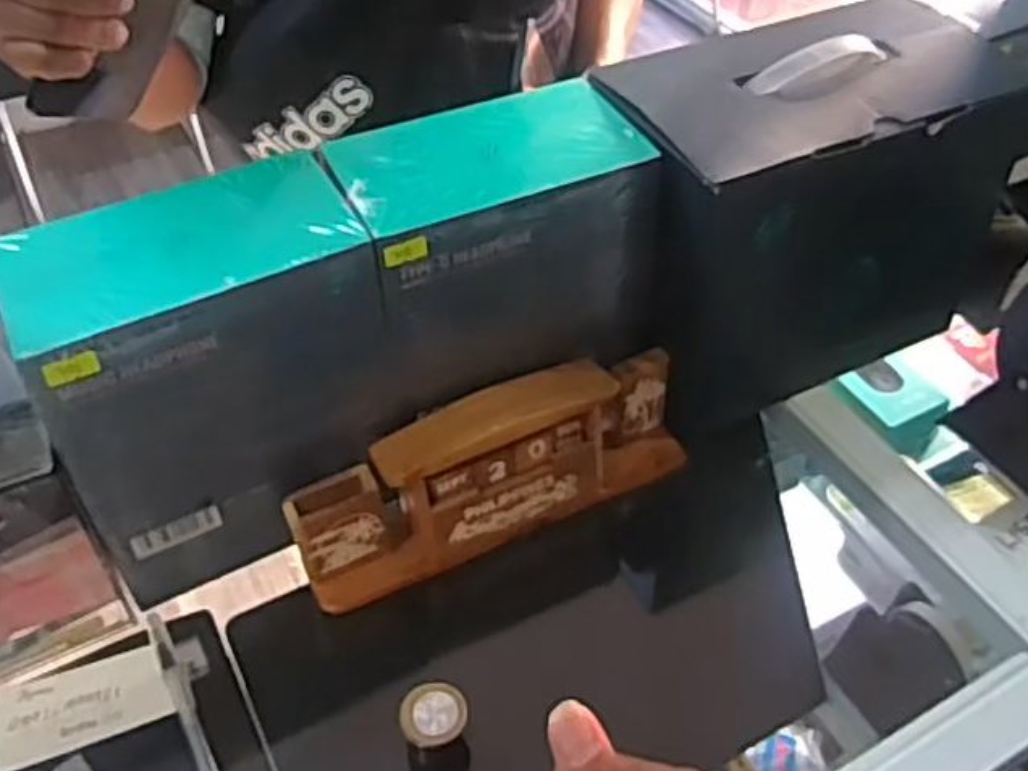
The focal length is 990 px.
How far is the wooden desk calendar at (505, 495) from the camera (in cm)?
56.5
